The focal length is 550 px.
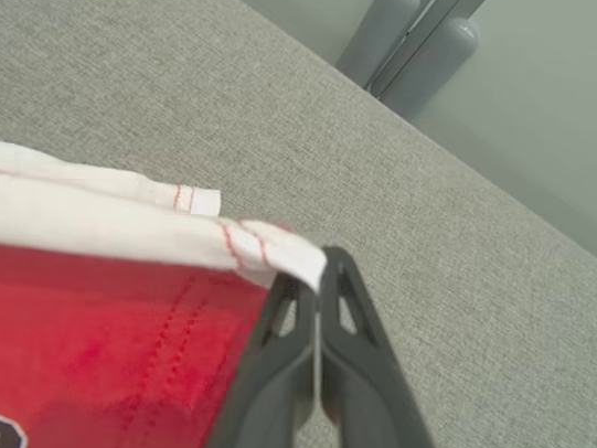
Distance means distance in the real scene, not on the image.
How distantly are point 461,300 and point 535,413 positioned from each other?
0.189ft

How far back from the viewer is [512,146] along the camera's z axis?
1.919 ft

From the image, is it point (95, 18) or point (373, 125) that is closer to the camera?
point (95, 18)

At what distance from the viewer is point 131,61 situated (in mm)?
236

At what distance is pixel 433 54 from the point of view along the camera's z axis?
1.758ft

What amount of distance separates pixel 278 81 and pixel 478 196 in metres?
0.120

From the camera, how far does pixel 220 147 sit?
234mm

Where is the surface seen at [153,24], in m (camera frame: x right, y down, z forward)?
(-0.067, -0.092, 0.251)

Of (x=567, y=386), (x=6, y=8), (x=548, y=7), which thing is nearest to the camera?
(x=6, y=8)

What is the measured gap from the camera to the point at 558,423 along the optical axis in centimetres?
24.2

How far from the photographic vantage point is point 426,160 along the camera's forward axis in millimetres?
282

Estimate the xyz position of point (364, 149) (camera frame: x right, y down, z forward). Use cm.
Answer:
(3.3, -3.7, 26.8)

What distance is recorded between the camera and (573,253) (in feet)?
0.974

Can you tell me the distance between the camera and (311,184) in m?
0.245

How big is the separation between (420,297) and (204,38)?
0.157 metres

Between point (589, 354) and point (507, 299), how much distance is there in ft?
0.171

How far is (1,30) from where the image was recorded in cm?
21.8

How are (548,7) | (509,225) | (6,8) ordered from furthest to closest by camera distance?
(548,7), (509,225), (6,8)

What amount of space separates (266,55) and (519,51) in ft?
1.047

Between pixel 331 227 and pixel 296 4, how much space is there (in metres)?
0.404

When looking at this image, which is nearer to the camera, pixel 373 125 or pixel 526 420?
pixel 526 420

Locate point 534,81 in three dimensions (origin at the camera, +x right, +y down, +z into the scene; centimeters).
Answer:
(22.2, -13.4, 51.0)

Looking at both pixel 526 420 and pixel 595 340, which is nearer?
pixel 526 420
